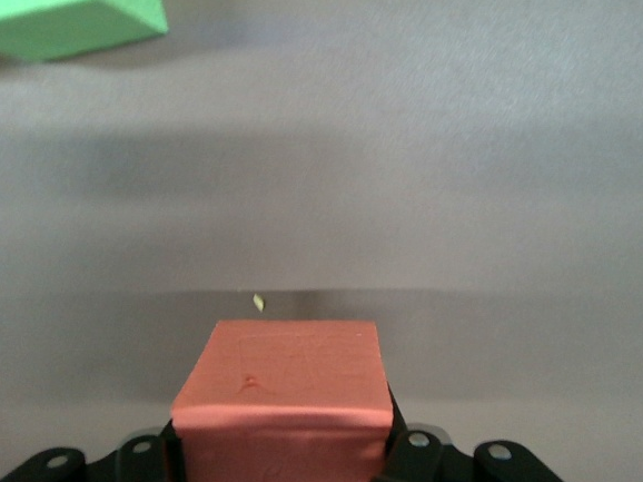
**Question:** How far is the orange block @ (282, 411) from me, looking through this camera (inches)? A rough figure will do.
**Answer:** The orange block @ (282, 411) sits about 5 inches away.

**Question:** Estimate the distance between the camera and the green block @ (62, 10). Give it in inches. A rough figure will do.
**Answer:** The green block @ (62, 10) sits about 5 inches away.

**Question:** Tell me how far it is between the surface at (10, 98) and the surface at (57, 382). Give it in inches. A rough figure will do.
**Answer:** Straight line: 6 inches.

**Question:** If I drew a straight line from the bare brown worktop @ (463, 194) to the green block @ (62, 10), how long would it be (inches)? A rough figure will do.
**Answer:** About 7 inches apart.

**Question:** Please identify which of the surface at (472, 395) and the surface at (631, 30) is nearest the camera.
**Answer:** The surface at (631, 30) is nearer the lens.

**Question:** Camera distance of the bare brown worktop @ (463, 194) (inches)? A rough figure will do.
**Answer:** Depth: 8 inches.

